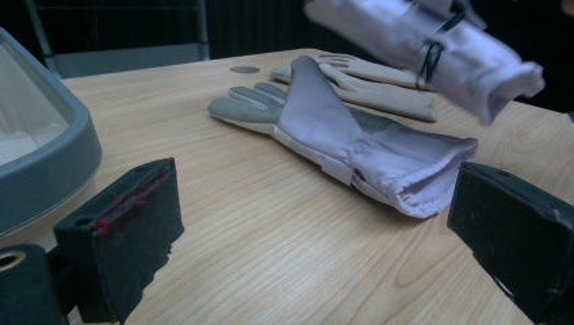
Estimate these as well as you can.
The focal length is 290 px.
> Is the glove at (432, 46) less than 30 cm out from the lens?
yes
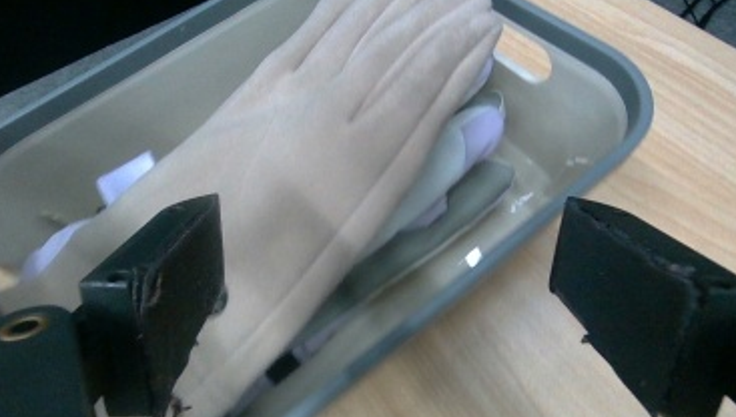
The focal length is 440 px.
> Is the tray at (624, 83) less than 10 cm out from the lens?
no
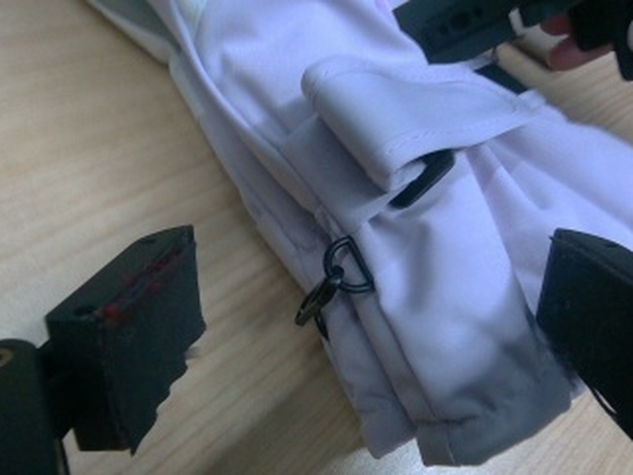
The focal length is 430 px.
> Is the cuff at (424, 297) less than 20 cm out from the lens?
yes
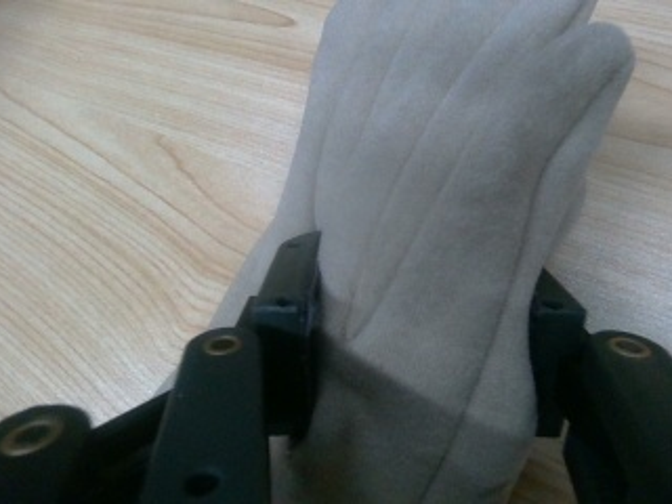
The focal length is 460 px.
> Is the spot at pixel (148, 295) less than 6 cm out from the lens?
no
